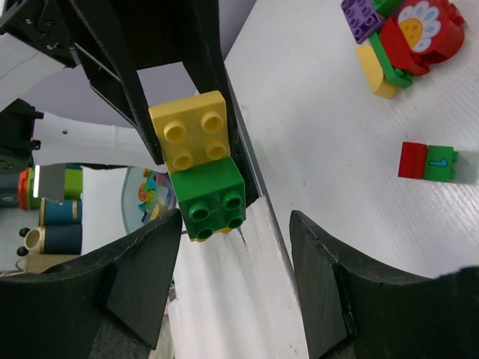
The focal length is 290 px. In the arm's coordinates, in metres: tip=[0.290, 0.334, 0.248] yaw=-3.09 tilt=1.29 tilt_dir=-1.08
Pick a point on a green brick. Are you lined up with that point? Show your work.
Green brick: at (208, 188)
Spot straight below the gripper: (235, 214)
Error right in the image ≈ 0.010 m, ignoring height (the point only appears left of the landing spot because of the viewpoint)
Error up in the image ≈ 0.010 m
Image right, in the arm's axes = (cos(yaw), sin(yaw)) = (cos(-3.09), sin(-3.09)) = (-0.999, -0.052)
Image up, in the arm's axes = (-sin(yaw), cos(yaw)) = (0.052, -0.999)
Move = error right × image right + error up × image up = 0.010 × (-0.999, -0.052) + 0.010 × (0.052, -0.999) = (-0.009, -0.011) m
New position = tip + move = (0.290, 0.334) + (-0.009, -0.011) = (0.281, 0.323) m
Length of the move = √((-0.009)² + (-0.011)²) = 0.014 m
Lined up (within 0.02 m)? 0.014 < 0.02, so yes
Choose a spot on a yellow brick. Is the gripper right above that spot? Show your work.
Yellow brick: at (190, 125)
Spot straight below the gripper: (235, 214)
Error right in the image ≈ 0.016 m, ignoring height (the point only appears left of the landing spot because of the viewpoint)
Error up in the image ≈ 0.035 m
Image right, in the arm's axes = (cos(yaw), sin(yaw)) = (cos(-3.09), sin(-3.09)) = (-0.999, -0.052)
Image up, in the arm's axes = (-sin(yaw), cos(yaw)) = (0.052, -0.999)
Move = error right × image right + error up × image up = 0.016 × (-0.999, -0.052) + 0.035 × (0.052, -0.999) = (-0.014, -0.036) m
New position = tip + move = (0.290, 0.334) + (-0.014, -0.036) = (0.276, 0.298) m
Length of the move = √((-0.014)² + (-0.036)²) = 0.039 m
Lined up (within 0.02 m)? 0.039 ≥ 0.02, so no
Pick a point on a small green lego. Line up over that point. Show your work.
Small green lego: at (397, 76)
Spot straight below the gripper: (235, 214)
Error right in the image ≈ -0.015 m, ignoring height (the point only appears right of the landing spot because of the viewpoint)
Error up in the image ≈ 0.144 m
Image right, in the arm's axes = (cos(yaw), sin(yaw)) = (cos(-3.09), sin(-3.09)) = (-0.999, -0.052)
Image up, in the arm's axes = (-sin(yaw), cos(yaw)) = (0.052, -0.999)
Move = error right × image right + error up × image up = -0.015 × (-0.999, -0.052) + 0.144 × (0.052, -0.999) = (0.022, -0.143) m
New position = tip + move = (0.290, 0.334) + (0.022, -0.143) = (0.312, 0.191) m
Length of the move = √(0.022² + (-0.143)²) = 0.145 m
Lined up already (within 0.02 m)? 0.145 ≥ 0.02, so no
